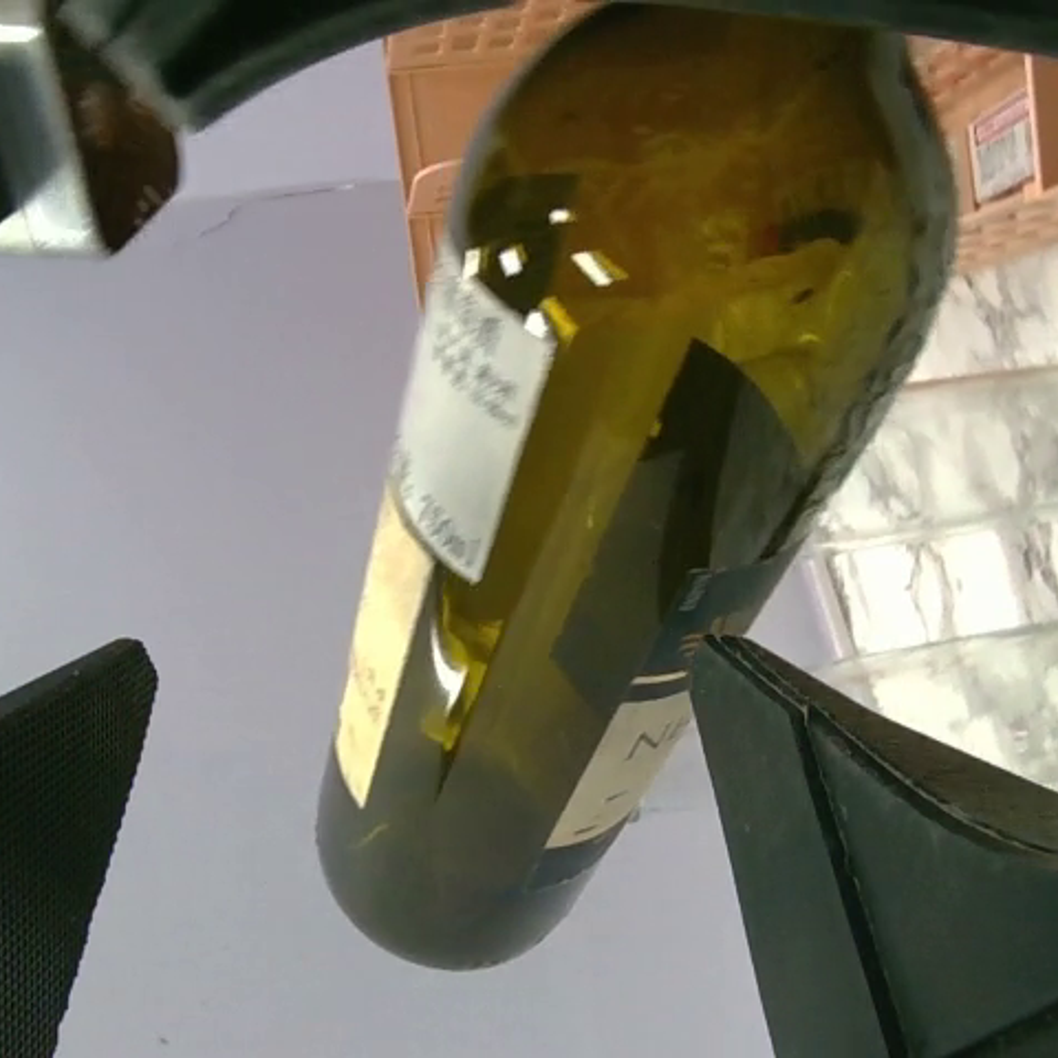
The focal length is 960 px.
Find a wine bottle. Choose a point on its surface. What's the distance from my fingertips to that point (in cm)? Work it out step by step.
Where the fingertips would meet: at (422, 661), depth ~ 14.9 cm
Wine bottle: at (691, 274), depth ~ 11.9 cm
Forward = object depth - fingertip depth = 11.9 - 14.9 = -3.0 cm
Right of the fingertips ~ 3.5 cm
Down from the fingertips ~ -5.2 cm
Distance = sqrt(forward**2 + right**2 + down**2) = sqrt((-3.0)**2 + 3.5**2 + (-5.2)**2) = 6.9 cm
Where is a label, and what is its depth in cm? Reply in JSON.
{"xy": [483, 358], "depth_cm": 13.2}
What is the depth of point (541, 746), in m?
0.17
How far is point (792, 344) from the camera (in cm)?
12.3
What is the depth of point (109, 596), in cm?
68.1
